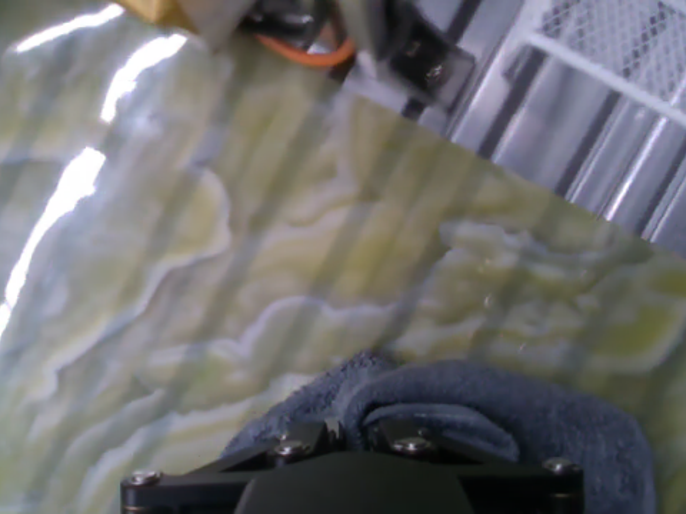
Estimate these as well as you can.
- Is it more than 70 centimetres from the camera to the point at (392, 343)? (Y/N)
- N
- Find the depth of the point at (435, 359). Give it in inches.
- 12.0 inches
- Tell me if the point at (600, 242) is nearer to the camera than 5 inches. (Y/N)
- N
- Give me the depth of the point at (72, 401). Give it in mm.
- 323 millimetres
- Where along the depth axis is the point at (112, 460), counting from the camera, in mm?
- 323 millimetres
